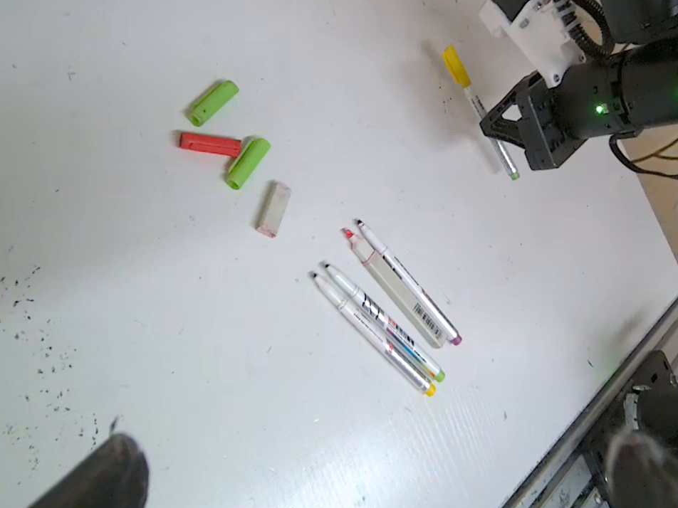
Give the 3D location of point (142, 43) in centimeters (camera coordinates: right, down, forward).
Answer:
(-13.4, -13.7, 32.6)

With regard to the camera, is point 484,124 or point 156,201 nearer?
point 156,201

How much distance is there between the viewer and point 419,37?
1.537ft

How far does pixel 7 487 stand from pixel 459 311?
1.017 feet

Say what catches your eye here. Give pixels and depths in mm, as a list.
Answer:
- grey cap (273, 207): 345 mm
- yellow-capped pen (473, 100): 481 mm
- red cap (209, 143): 326 mm

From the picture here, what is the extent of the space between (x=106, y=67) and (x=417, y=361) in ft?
0.96

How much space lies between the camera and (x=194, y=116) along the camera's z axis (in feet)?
1.07

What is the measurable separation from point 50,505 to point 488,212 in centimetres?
43.0

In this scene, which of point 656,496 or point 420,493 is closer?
point 656,496

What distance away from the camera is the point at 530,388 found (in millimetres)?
435

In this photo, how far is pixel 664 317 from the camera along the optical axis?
0.58 meters

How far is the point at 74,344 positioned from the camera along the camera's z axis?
27.6cm

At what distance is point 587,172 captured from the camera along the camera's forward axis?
0.57m

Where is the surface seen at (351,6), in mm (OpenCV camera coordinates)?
(12, -221, 430)

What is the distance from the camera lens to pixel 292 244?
350 mm

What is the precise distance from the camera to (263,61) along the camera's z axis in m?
0.37

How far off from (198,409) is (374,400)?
0.403ft

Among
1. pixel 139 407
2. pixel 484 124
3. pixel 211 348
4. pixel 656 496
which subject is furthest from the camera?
pixel 484 124
